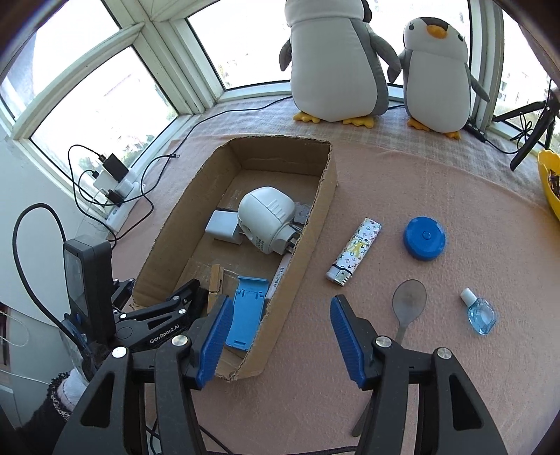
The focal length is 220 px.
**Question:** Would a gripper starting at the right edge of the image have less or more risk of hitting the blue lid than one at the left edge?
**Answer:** More

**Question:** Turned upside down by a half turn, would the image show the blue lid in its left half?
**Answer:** Yes

